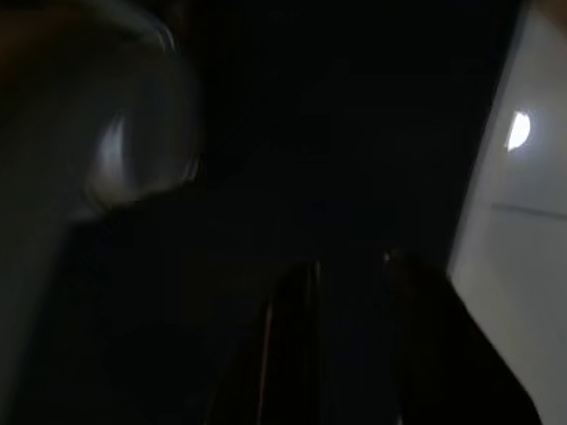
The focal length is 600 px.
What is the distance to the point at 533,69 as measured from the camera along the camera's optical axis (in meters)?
0.621

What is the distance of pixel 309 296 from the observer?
0.087m

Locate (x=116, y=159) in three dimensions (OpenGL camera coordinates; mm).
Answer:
(-71, 23, -256)

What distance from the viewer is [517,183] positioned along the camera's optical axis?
2.157ft

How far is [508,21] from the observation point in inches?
23.85

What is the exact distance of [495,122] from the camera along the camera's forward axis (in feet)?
2.095

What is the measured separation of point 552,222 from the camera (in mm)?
670

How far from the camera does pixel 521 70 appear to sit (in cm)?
62.1

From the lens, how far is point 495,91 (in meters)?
0.628

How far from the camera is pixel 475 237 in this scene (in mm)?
674
